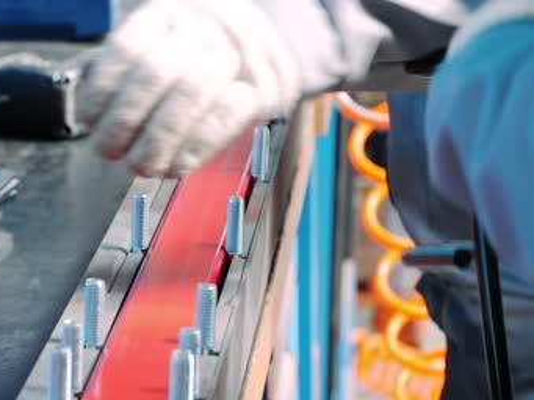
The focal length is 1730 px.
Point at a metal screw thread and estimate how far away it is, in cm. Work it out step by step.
Position in the image: (93, 312)
Edge pixels: (91, 347), (94, 278)
Apparent size = √((94 − 91)² + (347 − 278)²) = 69 px
True size ≈ 4.7 cm
Distance = focal length × true size / apparent size = 1730 × 4.7 / 69 = 117.8 cm
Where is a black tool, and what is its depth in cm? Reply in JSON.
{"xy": [19, 93], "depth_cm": 161.3}
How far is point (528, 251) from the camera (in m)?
0.933
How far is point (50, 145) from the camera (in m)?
1.642
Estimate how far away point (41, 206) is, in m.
1.488
